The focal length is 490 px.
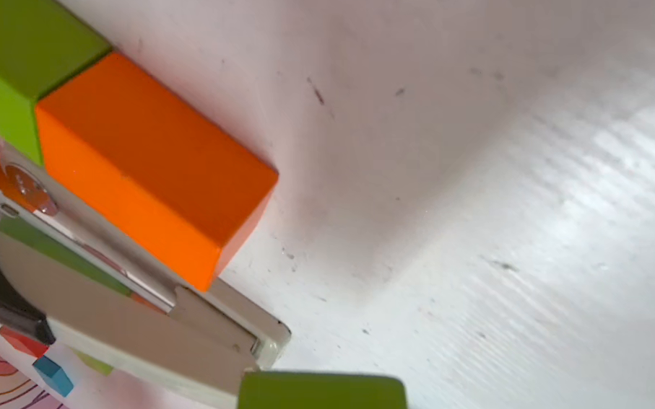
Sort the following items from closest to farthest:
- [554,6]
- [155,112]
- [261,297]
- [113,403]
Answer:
[554,6] → [155,112] → [261,297] → [113,403]

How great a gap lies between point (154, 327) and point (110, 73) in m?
0.098

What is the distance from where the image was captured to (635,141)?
0.089 meters

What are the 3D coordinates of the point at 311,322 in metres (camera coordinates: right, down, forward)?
(-0.006, 0.043, 0.192)

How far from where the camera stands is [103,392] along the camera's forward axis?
518mm

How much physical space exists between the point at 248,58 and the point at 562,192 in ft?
0.261

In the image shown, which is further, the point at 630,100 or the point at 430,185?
the point at 430,185

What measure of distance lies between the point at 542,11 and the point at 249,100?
0.250ft

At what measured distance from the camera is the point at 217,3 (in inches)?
4.59

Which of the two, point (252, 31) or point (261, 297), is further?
point (261, 297)

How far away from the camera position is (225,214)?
130 mm

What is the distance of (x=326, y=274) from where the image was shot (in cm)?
16.8

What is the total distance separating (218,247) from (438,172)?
0.058 m

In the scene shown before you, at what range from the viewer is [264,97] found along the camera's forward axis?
0.129 m

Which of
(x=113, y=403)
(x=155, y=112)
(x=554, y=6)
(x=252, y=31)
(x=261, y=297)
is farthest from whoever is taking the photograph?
(x=113, y=403)

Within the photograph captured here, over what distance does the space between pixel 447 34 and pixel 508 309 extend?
75 millimetres

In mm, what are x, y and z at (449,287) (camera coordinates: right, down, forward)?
(35, 22, 140)

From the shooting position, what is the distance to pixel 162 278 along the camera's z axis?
20.9 cm

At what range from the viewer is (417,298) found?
151 mm

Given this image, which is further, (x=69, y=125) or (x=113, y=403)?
(x=113, y=403)

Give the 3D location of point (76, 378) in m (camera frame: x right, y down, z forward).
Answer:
(-0.287, 0.185, 0.554)

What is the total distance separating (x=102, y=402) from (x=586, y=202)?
1.994ft

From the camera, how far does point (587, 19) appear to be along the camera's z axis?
8.1 cm
